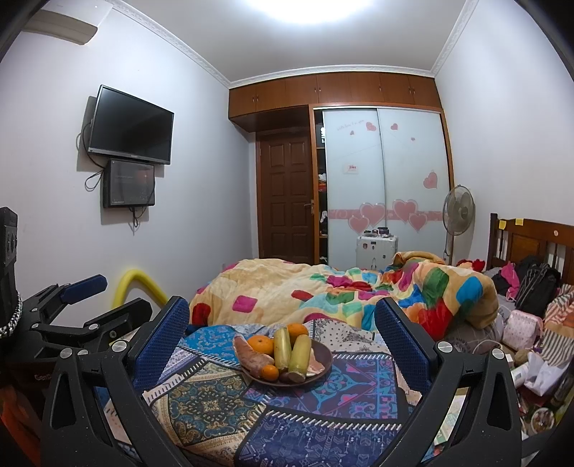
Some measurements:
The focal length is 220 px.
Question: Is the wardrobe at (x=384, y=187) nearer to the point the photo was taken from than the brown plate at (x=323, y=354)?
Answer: nope

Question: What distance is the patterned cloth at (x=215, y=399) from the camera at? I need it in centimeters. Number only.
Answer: 31.0

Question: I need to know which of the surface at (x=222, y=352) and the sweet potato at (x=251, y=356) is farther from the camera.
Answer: surface at (x=222, y=352)

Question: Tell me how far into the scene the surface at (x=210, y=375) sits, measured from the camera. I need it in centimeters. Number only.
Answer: 38.1

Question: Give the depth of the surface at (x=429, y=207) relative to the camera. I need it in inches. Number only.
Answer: 75.3

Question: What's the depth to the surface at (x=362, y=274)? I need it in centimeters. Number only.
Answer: 122.6

